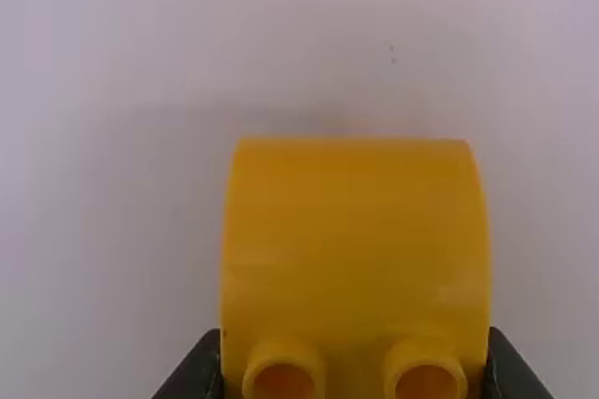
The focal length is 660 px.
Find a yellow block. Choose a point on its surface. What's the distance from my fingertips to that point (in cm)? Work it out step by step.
Where the fingertips would meet: at (339, 369), depth ≈ 9.5 cm
Yellow block: at (357, 302), depth ≈ 7.7 cm
Forward = object depth - fingertip depth = 7.7 - 9.5 = -1.8 cm
Right of the fingertips ≈ 0.2 cm
Down from the fingertips ≈ -1.5 cm
Distance = √(forward² + right² + down²) = √((-1.8)² + 0.2² + (-1.5)²) = 2.4 cm
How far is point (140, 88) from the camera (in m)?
0.115
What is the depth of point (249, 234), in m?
0.080
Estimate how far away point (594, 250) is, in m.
0.112
